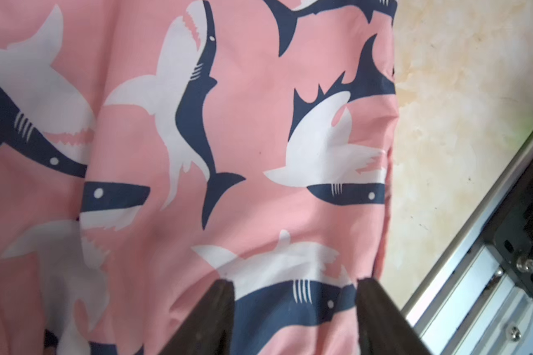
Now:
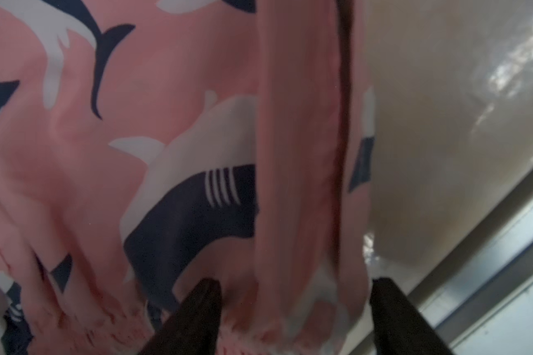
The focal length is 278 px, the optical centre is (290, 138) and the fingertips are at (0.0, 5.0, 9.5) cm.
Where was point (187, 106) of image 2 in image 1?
[268, 238]
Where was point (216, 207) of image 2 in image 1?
[298, 303]
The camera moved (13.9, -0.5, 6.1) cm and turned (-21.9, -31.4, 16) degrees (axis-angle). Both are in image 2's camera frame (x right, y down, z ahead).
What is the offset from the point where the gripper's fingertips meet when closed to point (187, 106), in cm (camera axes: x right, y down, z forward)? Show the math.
Same point in image 1: (268, 238)
Lens distortion: small
Corrected for the turn = (268, 238) rotated by (21.9, 31.4, -16) degrees = (444, 111)
Shift in x = 444 − 187 = 257 px
Pixels from centre = 444 − 290 = 154 px
Depth = (focal length × move right − pixels from centre × move ahead) ÷ shift = (278 × 13.9 − 154 × 6.1) ÷ 257 = (3864.2 − 939.4) ÷ 257 = 2924.8 ÷ 257 = 11.4 cm
Right of the camera = (x − centre x) × depth ÷ focal length = (187 − 290) × 11.4 ÷ 278 = -4.2 cm
Down from the camera = (y − centre y) × depth ÷ focal length = (106 − 138) × 11.4 ÷ 278 = -1.3 cm
Offset = (right, down, depth) − fingertips = (-4.2, -1.3, 11.4) − (0.0, 5.0, 9.5) = (-4.2, -6.3, 1.9) cm
Would the fingertips close on that exact spot? no
